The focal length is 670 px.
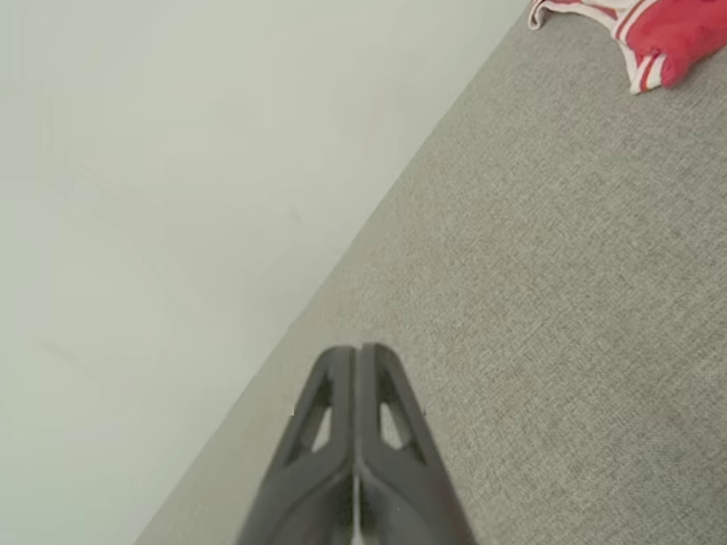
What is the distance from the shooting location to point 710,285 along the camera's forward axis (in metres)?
0.202

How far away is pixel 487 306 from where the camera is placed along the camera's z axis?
309 millimetres

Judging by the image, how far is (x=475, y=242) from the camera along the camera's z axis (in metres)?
0.355

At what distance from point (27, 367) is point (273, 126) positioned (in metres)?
0.373

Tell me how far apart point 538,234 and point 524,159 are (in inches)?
2.74

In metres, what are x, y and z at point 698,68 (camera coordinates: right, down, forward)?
(0.133, -0.081, 0.265)

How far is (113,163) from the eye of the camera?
629 mm

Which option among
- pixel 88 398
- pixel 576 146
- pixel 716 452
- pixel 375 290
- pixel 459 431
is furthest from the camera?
pixel 88 398

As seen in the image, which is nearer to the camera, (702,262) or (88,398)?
(702,262)

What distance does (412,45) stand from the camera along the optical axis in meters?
0.613

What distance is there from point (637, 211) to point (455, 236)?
0.458 ft

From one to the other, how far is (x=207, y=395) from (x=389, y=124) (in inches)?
14.12

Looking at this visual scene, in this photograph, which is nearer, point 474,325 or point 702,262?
point 702,262

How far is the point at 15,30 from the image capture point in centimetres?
57.9

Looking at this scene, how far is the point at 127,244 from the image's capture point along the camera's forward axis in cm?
66.2

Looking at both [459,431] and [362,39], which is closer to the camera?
[459,431]

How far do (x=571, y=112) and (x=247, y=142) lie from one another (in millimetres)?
368

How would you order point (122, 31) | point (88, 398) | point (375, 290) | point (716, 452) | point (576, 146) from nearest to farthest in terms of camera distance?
point (716, 452) < point (576, 146) < point (375, 290) < point (122, 31) < point (88, 398)

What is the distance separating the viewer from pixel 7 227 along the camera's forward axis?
0.643 metres

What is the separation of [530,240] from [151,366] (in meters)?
0.527

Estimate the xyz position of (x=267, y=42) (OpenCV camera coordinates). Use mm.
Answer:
(-83, -201, 602)

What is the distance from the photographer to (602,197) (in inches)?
10.80

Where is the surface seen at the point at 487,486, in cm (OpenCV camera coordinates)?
(4.8, 8.2, 24.2)
